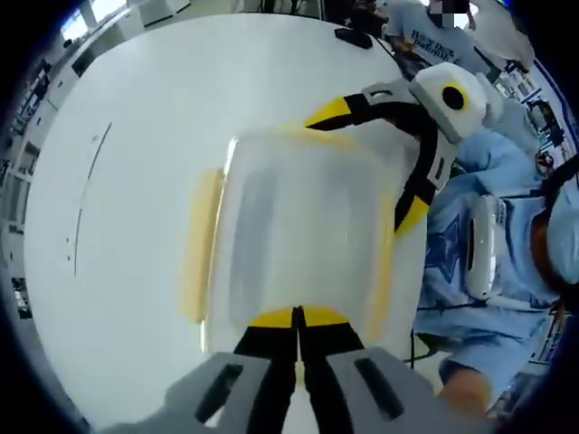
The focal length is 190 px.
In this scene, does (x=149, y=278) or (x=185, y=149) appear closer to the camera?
(x=149, y=278)

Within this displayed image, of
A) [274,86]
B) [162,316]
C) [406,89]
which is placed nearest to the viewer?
[406,89]

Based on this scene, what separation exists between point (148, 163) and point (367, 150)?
0.302m

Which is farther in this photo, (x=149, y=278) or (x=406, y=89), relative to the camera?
(x=149, y=278)

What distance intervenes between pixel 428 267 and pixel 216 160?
14.38 inches

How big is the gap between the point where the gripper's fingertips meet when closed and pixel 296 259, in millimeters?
78

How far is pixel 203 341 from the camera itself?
0.172m

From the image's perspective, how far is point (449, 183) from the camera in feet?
0.910

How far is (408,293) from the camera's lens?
212 millimetres

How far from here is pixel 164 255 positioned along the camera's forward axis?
0.184m

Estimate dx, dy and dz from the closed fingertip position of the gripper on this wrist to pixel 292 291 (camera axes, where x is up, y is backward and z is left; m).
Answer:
(-0.031, -0.072, -0.001)

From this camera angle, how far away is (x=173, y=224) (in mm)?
191

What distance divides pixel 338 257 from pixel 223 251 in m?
0.127

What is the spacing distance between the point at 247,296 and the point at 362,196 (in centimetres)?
17.7

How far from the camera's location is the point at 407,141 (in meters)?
0.252

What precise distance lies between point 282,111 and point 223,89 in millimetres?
105

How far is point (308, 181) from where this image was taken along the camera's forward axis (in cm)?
21.8

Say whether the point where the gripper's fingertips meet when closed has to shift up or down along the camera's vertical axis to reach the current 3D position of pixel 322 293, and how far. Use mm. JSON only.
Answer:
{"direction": "down", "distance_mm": 35}

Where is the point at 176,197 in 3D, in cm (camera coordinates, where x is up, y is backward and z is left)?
(2.3, -19.7, 13.9)

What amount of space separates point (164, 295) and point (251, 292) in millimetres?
111

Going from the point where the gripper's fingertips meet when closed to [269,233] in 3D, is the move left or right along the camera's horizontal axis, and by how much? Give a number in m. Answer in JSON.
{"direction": "left", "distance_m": 0.024}

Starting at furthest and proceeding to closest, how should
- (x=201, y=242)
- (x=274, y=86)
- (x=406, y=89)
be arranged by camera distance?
(x=274, y=86) → (x=406, y=89) → (x=201, y=242)

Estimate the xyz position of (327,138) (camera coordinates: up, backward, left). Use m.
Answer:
(0.101, -0.231, -0.044)

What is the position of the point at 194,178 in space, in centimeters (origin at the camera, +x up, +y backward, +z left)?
(4.5, -20.3, 11.9)

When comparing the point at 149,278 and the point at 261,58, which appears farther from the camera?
the point at 261,58

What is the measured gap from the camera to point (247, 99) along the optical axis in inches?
9.01

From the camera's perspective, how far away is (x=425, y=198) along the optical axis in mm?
140
